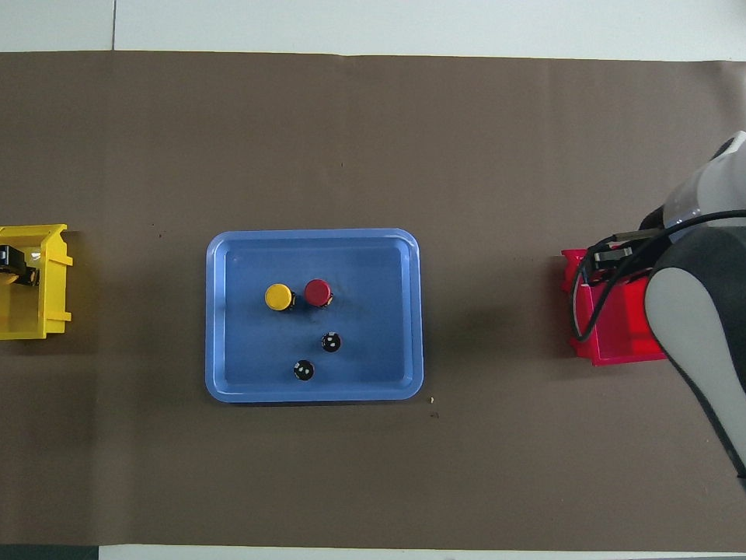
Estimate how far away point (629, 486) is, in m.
0.816
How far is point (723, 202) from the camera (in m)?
0.411
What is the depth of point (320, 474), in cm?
82.1
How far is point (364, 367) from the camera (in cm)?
84.0
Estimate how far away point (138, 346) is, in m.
0.844
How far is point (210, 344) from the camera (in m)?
0.839
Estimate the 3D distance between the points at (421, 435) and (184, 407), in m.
0.375
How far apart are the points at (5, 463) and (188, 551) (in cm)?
31.0
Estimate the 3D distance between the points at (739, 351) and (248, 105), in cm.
76.5
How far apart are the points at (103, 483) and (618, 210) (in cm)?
92.4
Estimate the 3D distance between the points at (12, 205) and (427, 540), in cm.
85.3
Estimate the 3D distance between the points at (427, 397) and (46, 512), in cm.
61.1
